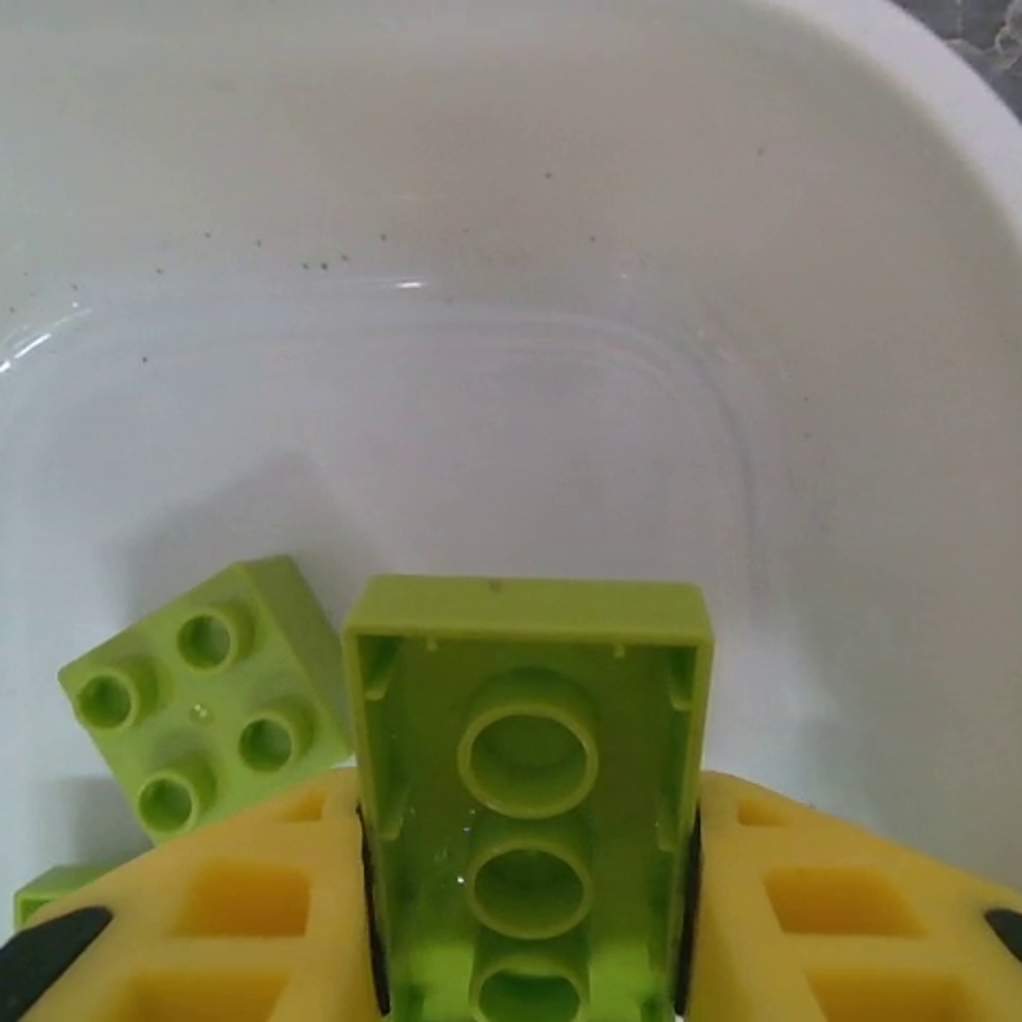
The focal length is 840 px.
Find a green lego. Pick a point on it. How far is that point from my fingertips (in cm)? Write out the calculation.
Where the fingertips would meet: at (546, 817), depth: about 9.3 cm
Green lego: at (531, 712), depth: about 7.2 cm
Ahead = object depth - fingertip depth = 7.2 - 9.3 = -2.1 cm
Right of the fingertips: about -0.1 cm
Down from the fingertips: about -1.7 cm
Distance = sqrt(ahead^2 + right^2 + down^2) = sqrt((-2.1)^2 + (-0.1)^2 + (-1.7)^2) = 2.7 cm
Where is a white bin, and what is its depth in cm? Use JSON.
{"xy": [712, 292], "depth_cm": 12.5}
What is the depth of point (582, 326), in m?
0.129
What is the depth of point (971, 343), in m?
0.092
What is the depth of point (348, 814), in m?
0.079
